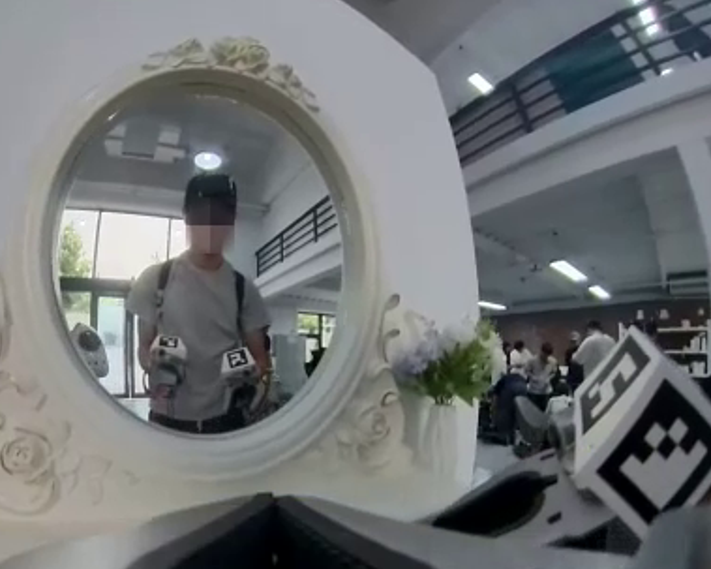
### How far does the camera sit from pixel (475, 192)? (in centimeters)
289.2 cm

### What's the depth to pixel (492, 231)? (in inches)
135.3 in

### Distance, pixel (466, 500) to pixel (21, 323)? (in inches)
18.6 in

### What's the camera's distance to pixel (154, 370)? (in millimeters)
285 mm

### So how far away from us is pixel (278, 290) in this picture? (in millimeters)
429 mm

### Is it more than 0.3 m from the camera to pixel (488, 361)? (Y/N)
Y

